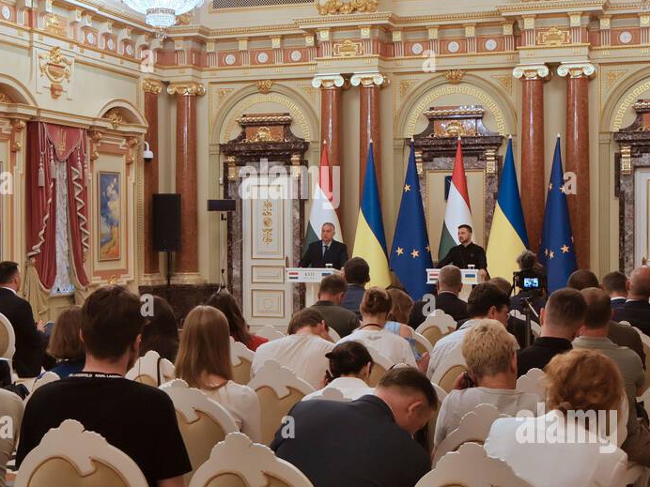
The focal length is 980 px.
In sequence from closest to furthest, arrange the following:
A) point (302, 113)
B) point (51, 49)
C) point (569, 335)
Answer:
1. point (569, 335)
2. point (51, 49)
3. point (302, 113)

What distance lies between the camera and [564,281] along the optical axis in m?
12.5

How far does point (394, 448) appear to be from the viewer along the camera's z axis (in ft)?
9.46

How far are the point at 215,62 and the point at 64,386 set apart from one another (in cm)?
1221

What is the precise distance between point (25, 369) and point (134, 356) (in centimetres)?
529

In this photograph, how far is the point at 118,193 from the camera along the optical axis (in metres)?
13.6

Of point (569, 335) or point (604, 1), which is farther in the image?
point (604, 1)

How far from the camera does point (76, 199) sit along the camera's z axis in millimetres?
12362

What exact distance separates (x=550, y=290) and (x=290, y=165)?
13.5ft

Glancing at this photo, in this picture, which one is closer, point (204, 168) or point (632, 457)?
point (632, 457)

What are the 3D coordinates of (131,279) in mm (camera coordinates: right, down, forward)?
(-2735, 503, 13763)

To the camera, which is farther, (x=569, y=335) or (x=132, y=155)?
(x=132, y=155)

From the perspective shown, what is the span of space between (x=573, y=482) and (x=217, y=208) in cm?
1150

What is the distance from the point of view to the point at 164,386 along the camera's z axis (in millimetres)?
3883

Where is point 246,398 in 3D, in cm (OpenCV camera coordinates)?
(-32, 63, 397)

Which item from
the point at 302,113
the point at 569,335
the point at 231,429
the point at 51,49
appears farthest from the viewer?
the point at 302,113

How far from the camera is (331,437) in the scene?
115 inches

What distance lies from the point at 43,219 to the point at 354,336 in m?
7.50

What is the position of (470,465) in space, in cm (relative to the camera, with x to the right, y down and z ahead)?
(37, 57, 255)

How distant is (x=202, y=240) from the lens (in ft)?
48.4

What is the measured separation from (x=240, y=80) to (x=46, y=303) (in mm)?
4772

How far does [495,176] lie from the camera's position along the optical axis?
44.7ft

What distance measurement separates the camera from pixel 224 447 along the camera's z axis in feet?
9.04
